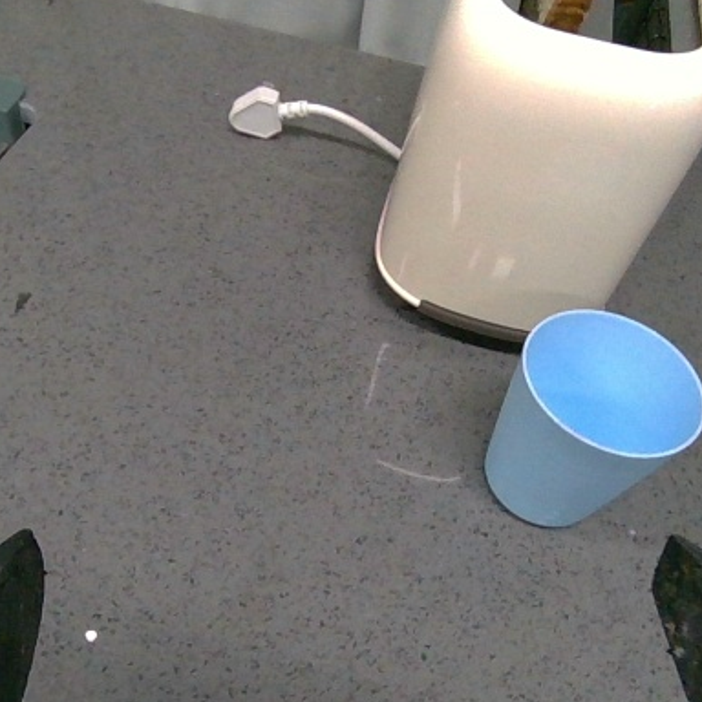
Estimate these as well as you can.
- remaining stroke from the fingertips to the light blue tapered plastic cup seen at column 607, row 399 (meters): 0.229
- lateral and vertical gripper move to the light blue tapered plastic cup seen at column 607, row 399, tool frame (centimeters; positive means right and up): (14.9, -9.6)
